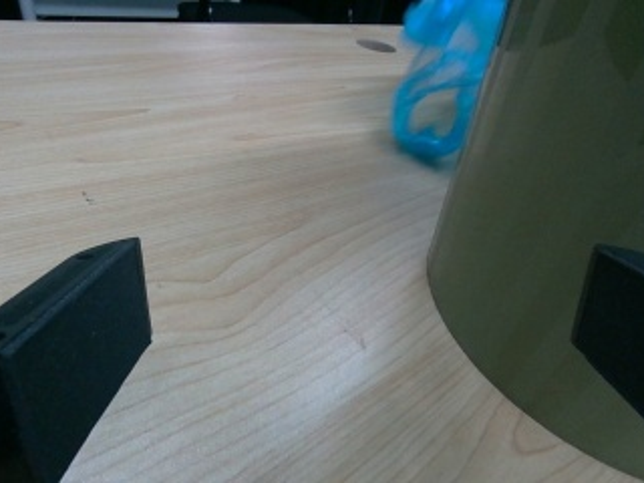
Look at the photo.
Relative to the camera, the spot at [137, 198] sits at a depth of 0.212 metres.
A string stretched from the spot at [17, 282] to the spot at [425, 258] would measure 0.173 metres.
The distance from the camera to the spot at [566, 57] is 0.116 metres.
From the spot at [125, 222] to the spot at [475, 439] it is 0.167 metres.
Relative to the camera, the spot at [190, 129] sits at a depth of 0.276 metres.
